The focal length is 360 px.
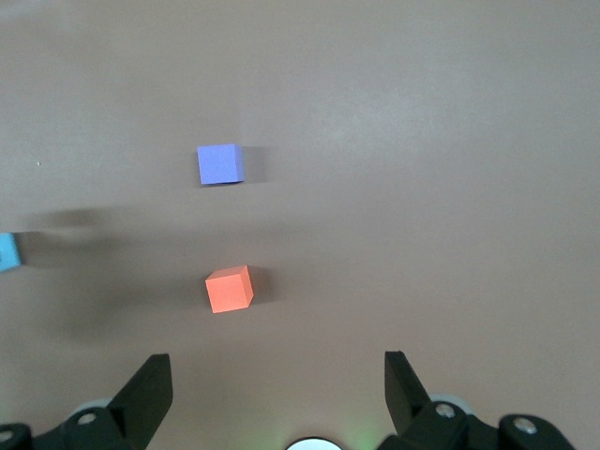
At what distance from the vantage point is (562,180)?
2.068 feet

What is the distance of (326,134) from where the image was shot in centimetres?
63.0

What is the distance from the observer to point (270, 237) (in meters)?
0.66

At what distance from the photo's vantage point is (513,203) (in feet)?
2.10

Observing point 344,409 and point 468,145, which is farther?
point 344,409

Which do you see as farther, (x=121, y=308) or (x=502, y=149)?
(x=121, y=308)

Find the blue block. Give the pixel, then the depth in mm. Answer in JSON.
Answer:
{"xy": [8, 251], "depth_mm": 664}

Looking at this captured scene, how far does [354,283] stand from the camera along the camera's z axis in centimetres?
67.2

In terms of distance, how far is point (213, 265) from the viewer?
2.214 feet

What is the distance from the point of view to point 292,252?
2.186 feet

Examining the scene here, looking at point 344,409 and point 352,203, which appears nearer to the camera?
point 352,203

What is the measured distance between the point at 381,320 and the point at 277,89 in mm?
457

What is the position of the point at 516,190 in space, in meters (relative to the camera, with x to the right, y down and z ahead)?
(0.377, -0.063, 0.636)

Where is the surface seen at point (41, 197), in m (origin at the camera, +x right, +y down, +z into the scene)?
(-0.480, -0.054, 0.662)

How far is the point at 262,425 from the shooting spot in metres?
0.73

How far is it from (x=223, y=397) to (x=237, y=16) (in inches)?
27.68

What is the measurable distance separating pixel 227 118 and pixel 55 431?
58.3cm

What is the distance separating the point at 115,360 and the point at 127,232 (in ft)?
0.86

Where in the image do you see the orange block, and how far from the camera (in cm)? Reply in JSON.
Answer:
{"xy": [229, 288], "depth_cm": 61.5}
